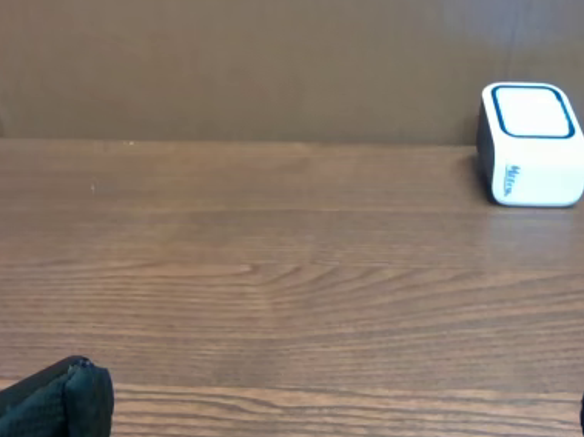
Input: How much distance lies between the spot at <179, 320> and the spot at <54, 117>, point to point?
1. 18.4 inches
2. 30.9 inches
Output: 1
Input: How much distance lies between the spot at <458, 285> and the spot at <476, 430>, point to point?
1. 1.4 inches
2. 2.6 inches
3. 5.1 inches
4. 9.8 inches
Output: 3
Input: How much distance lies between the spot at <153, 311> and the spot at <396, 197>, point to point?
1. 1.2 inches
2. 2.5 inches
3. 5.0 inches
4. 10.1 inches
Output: 4
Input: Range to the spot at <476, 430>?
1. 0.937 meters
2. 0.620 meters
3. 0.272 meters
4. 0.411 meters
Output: 3
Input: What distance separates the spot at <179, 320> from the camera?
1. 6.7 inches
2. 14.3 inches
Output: 2
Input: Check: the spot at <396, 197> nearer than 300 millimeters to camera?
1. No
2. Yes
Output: 1
